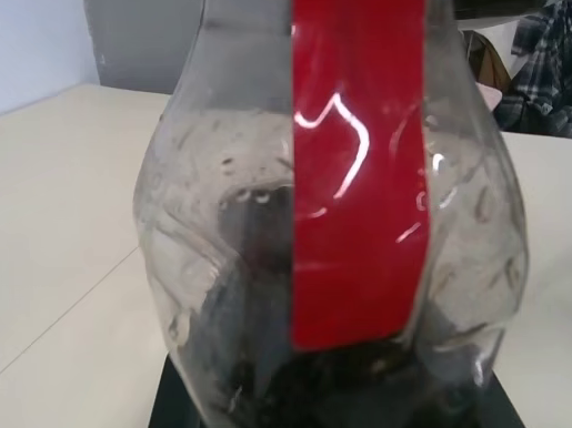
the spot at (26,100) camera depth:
74 centimeters
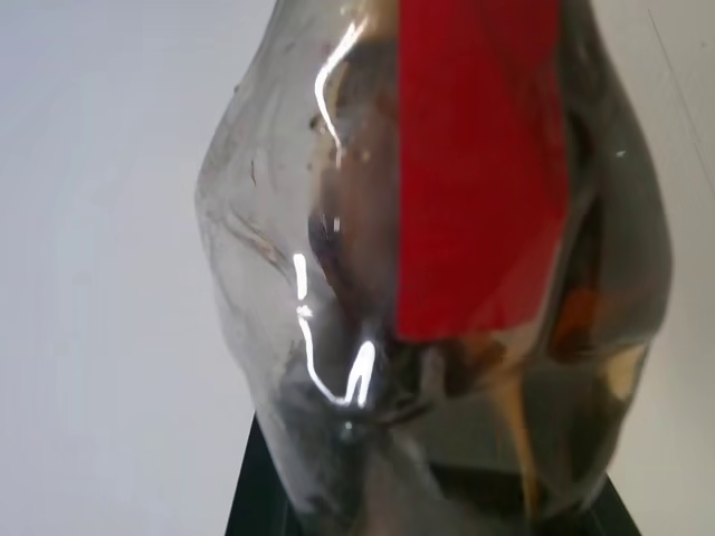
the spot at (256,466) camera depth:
7 centimeters
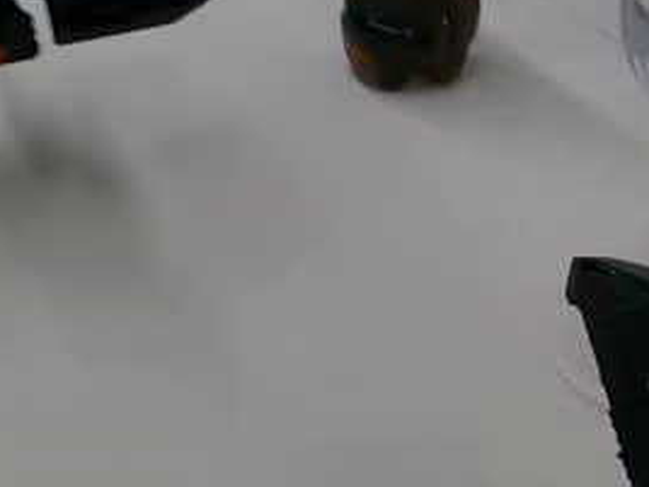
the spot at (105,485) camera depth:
27 centimeters
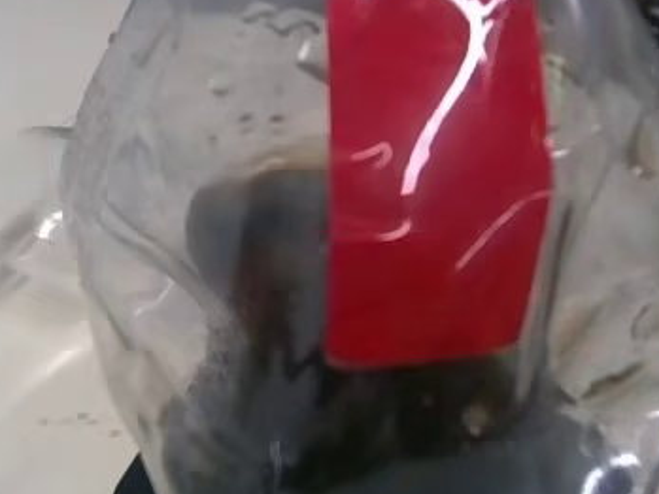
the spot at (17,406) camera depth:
25 centimeters
